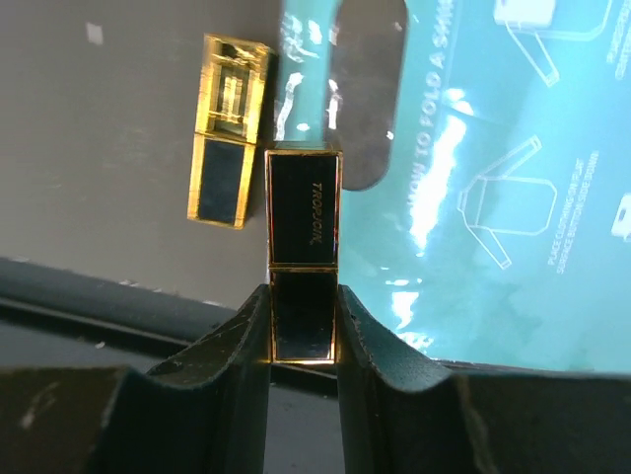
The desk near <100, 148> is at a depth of 7.2 inches.
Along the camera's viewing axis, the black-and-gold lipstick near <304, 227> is 4.7 inches out.
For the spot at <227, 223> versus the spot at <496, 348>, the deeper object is the spot at <496, 348>.
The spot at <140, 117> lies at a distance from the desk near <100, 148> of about 1.0 inches.
